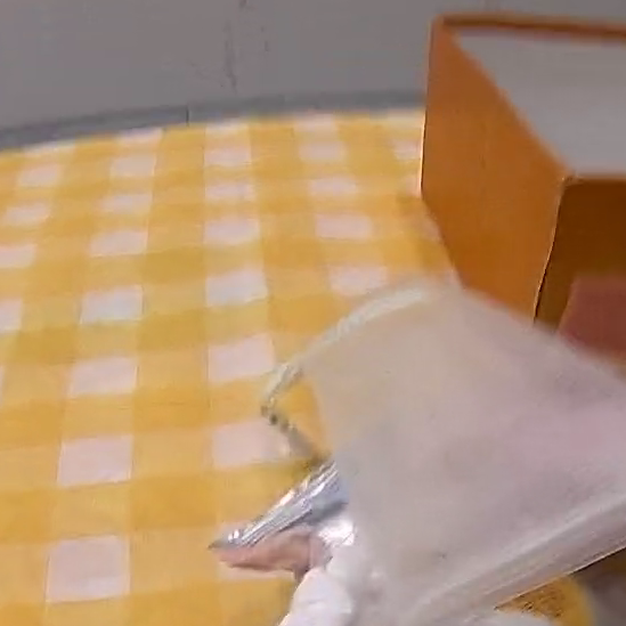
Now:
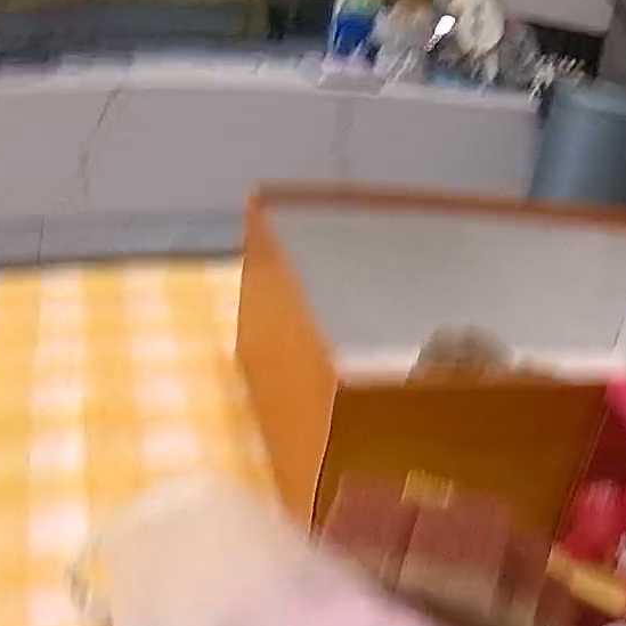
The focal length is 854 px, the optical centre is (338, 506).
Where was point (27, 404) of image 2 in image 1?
[200, 240]
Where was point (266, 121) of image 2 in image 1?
[413, 0]
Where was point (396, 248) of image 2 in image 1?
[589, 80]
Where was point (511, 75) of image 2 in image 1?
out of view
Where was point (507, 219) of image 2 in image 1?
out of view
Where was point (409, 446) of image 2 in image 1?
out of view
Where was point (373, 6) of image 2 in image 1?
out of view
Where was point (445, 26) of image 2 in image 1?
out of view
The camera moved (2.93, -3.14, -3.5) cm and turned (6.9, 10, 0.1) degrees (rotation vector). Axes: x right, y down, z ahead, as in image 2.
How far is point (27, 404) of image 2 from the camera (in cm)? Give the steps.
Same point in image 1: (200, 240)
Lens distortion: too large to triangulate
Estimated depth ≈ 48.1 cm
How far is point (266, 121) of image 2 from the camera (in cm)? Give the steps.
Same point in image 1: (413, 0)
Lens distortion: too large to triangulate
Estimated depth ≈ 166.8 cm
